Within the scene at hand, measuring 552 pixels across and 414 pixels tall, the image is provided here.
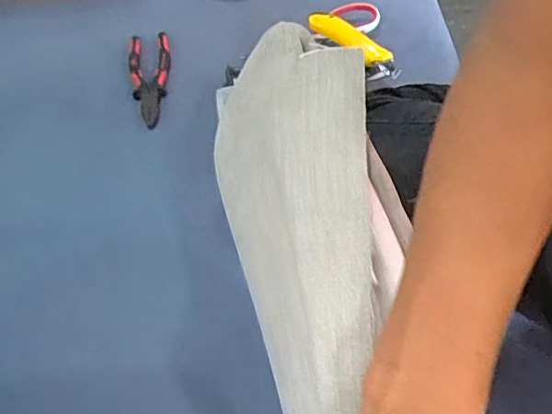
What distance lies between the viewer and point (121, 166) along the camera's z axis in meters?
0.630

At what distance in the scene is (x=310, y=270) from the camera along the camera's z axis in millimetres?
310

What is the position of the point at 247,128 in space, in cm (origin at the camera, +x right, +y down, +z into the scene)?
(-2.2, -5.9, 40.9)

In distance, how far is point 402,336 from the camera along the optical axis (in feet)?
0.834

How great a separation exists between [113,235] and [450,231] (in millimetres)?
422

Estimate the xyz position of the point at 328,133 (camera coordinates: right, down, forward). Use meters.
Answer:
(0.033, -0.045, 0.333)

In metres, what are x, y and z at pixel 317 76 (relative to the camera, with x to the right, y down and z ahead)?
(0.027, -0.083, 0.346)

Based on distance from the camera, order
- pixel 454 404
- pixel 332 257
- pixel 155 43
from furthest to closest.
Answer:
pixel 155 43 → pixel 332 257 → pixel 454 404

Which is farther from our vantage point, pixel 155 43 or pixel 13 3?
pixel 13 3

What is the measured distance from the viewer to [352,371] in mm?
289

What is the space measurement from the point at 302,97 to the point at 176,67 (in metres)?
0.411

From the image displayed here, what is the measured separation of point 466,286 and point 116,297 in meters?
0.389

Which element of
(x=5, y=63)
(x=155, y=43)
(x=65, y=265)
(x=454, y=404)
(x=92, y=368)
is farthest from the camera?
(x=5, y=63)

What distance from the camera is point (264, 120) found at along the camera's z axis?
14.85 inches

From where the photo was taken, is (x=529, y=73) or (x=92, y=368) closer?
(x=529, y=73)

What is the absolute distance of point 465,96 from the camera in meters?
0.263

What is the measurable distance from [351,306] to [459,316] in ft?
0.207

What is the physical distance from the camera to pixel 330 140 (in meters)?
0.331

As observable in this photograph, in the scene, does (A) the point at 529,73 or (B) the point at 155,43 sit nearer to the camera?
(A) the point at 529,73

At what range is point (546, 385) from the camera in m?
0.498

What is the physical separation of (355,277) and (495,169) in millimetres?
94

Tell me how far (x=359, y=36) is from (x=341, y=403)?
54.0 centimetres

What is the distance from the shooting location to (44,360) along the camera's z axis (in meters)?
0.509
